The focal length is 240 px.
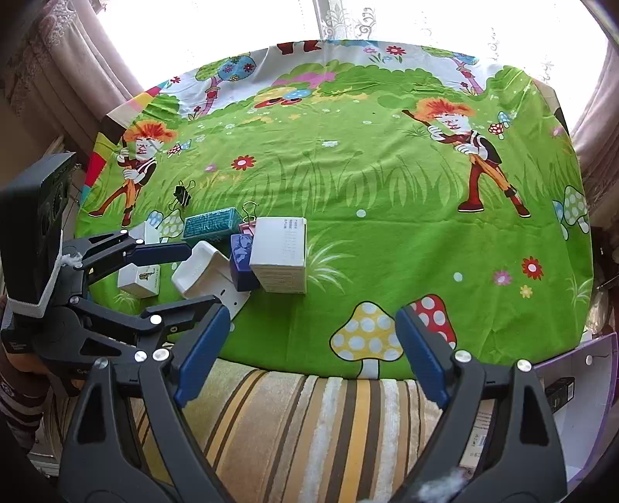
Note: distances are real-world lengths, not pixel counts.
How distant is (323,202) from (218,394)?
0.218m

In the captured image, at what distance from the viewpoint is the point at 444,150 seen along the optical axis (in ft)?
0.909

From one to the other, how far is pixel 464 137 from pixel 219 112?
1.552ft

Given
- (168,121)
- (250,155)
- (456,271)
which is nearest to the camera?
(456,271)

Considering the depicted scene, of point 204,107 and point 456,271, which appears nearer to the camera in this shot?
point 456,271

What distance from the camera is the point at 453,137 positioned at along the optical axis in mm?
288

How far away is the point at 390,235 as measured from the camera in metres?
0.233

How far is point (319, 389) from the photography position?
0.505ft

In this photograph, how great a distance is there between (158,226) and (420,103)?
1.557 feet

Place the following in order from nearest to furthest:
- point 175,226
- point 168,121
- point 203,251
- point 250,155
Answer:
point 203,251 → point 175,226 → point 250,155 → point 168,121

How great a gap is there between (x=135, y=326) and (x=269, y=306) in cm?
13.6

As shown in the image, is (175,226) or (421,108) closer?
(175,226)

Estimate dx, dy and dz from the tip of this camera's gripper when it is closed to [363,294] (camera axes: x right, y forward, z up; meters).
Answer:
(0.044, 0.082, -0.013)

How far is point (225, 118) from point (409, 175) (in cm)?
36.4

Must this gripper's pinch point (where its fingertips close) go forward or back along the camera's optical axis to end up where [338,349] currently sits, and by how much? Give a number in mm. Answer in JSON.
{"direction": "forward", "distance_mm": 63}

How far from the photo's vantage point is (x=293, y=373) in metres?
0.181

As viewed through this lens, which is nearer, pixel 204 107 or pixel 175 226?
pixel 175 226

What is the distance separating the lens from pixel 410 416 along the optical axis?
4.91 inches

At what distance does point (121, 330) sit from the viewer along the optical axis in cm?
9.5

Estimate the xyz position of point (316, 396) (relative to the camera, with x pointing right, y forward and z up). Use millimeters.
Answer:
(2, 146, -113)

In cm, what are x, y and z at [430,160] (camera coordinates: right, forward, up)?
(15.3, 27.1, 10.4)

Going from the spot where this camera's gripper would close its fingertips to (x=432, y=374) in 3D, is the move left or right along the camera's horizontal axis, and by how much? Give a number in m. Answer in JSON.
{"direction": "right", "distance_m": 0.042}

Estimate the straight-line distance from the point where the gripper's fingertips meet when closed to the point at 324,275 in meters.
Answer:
0.097

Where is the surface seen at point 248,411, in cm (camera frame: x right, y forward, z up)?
(-4.5, 12.9, -11.9)

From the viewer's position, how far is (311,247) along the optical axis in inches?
9.54

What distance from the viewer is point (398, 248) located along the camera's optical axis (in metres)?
0.225

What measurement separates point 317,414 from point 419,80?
541 millimetres
